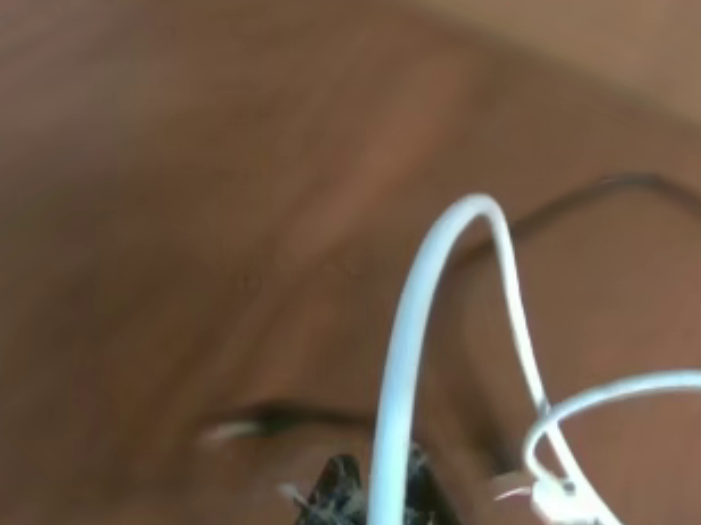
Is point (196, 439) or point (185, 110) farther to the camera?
point (185, 110)

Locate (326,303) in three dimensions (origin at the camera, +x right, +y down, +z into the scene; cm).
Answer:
(-1.0, 1.8, 32.1)

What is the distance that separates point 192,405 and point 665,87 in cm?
27.2

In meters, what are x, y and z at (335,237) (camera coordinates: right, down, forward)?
(-0.007, -0.011, 0.338)

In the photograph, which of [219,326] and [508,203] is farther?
[508,203]

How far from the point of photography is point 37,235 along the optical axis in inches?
13.43

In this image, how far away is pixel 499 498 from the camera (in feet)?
0.912

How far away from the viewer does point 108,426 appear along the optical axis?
0.295 metres

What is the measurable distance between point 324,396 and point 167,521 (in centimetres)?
7.6

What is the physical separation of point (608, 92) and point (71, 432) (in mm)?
304

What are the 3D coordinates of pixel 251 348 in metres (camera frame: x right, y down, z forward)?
(-0.041, 0.036, 0.311)

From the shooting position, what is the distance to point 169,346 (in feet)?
1.023

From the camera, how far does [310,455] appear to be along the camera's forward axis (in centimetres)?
28.7

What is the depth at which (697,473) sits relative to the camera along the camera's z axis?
0.282 m

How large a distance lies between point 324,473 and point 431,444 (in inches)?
1.70

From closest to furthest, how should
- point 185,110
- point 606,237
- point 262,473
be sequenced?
point 262,473 < point 606,237 < point 185,110

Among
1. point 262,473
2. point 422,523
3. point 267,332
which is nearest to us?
point 422,523

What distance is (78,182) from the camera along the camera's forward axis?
0.356 meters

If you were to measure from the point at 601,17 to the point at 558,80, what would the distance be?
0.039 metres

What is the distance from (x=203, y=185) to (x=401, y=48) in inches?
5.27

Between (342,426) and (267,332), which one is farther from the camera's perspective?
(267,332)

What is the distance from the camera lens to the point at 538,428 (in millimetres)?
292

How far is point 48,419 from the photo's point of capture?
0.972ft
